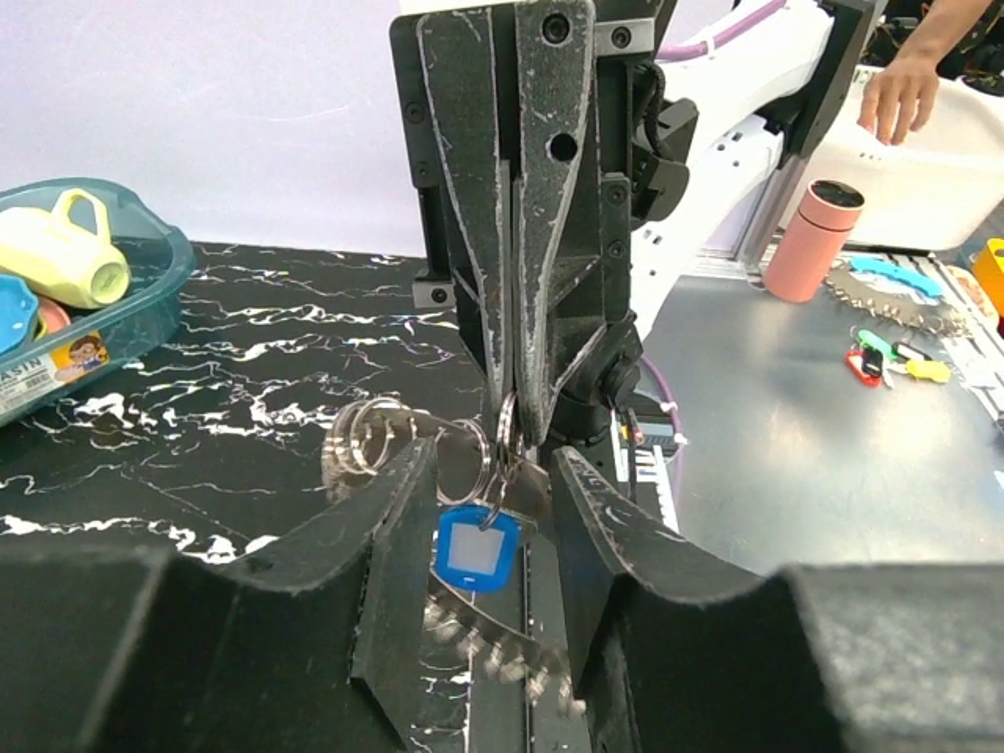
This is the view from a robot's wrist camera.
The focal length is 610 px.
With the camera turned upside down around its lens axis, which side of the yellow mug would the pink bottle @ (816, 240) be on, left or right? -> Left.
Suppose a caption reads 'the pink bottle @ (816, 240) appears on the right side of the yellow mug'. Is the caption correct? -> Yes.
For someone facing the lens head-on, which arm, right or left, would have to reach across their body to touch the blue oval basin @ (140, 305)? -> Left.
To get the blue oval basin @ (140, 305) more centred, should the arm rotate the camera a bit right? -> No.
